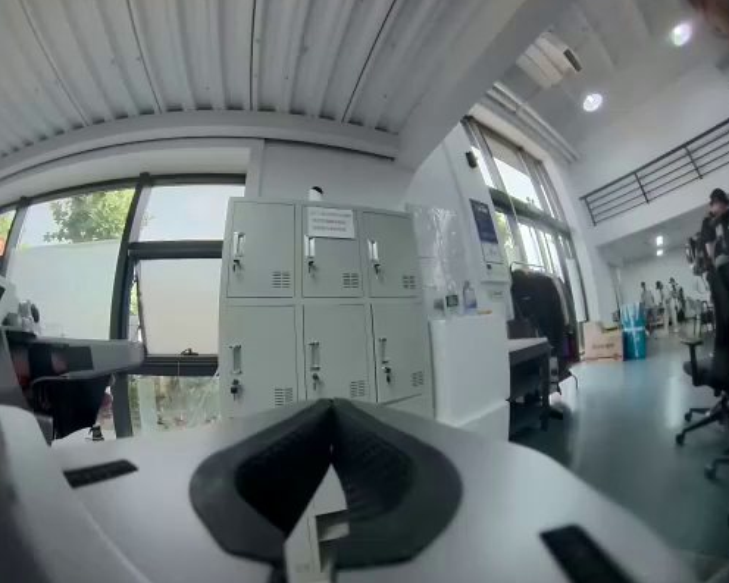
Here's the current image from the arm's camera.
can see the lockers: yes
